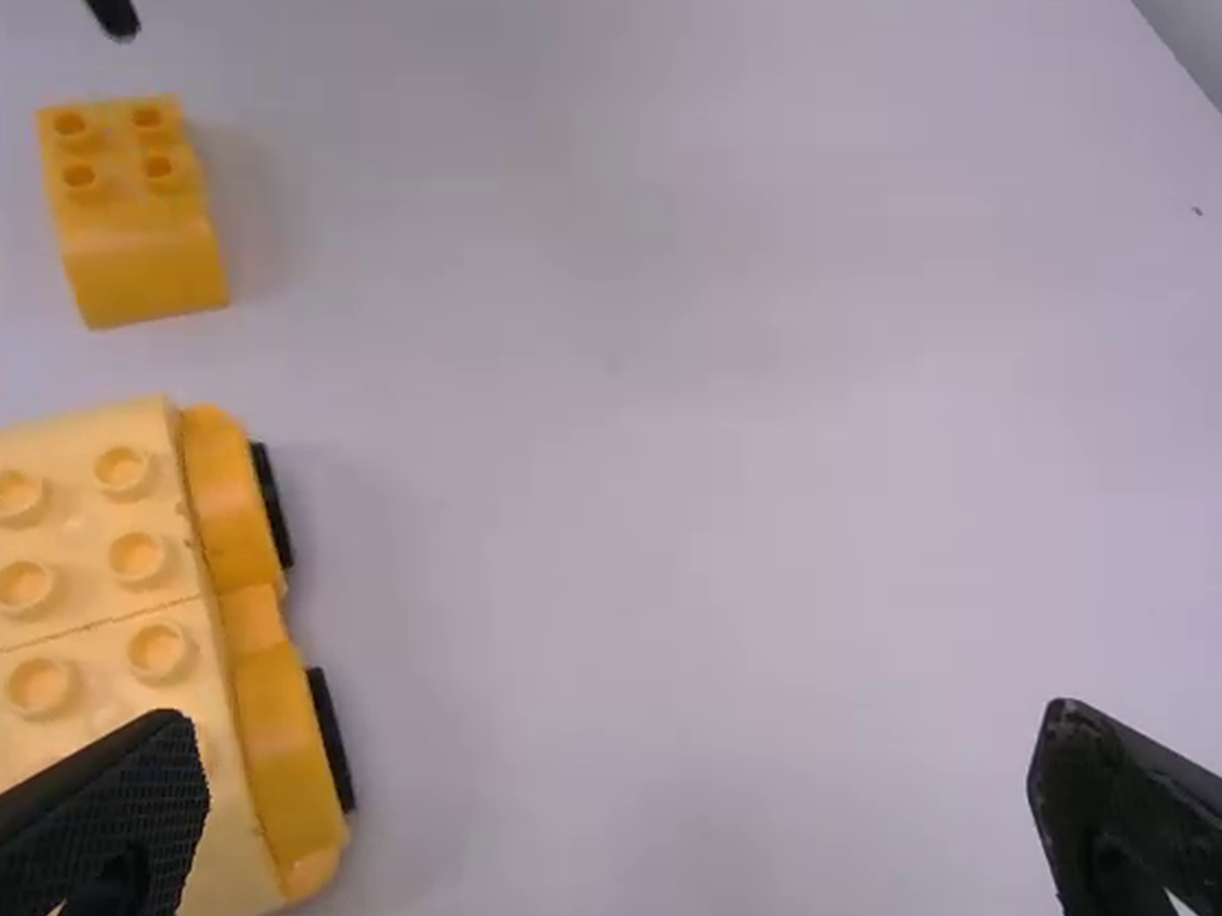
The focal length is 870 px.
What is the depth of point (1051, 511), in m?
0.23
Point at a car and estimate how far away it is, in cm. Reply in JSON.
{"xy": [124, 628], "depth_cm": 13.3}
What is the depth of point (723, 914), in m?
0.17
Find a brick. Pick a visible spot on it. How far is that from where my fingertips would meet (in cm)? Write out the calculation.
Where the fingertips would meet: at (614, 754), depth ≈ 9.5 cm
Brick: at (133, 230), depth ≈ 19.0 cm
Forward = object depth − fingertip depth = 19.0 − 9.5 = 9.5 cm
Right of the fingertips ≈ -10.6 cm
Down from the fingertips ≈ -8.1 cm
Total distance = √(forward² + right² + down²) = √(9.5² + (-10.6)² + (-8.1)²) = 16.4 cm
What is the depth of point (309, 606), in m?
0.18
